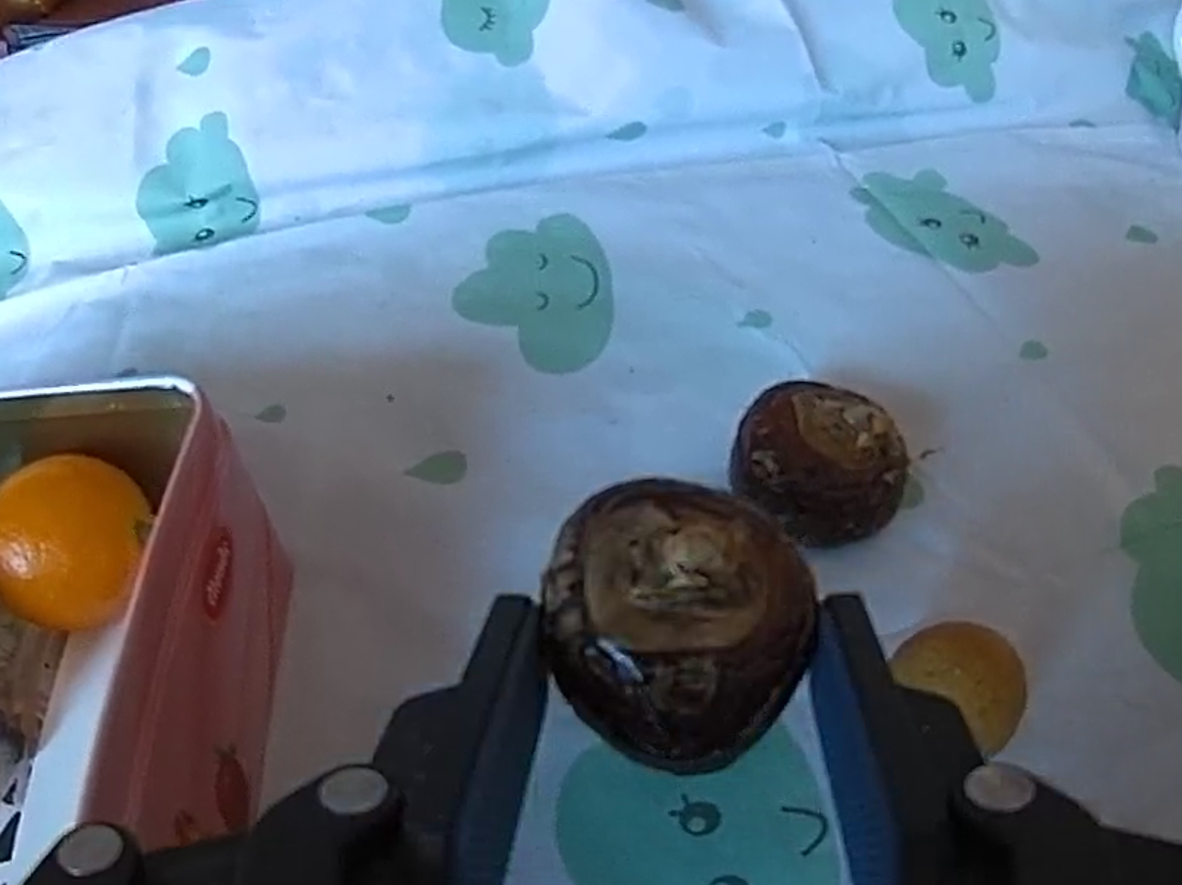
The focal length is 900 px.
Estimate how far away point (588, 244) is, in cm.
26.2
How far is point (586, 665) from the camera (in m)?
0.108
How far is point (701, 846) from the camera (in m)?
0.133
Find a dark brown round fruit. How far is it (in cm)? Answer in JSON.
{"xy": [682, 620], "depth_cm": 10.7}
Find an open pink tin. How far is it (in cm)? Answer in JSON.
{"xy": [219, 580], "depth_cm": 13.6}
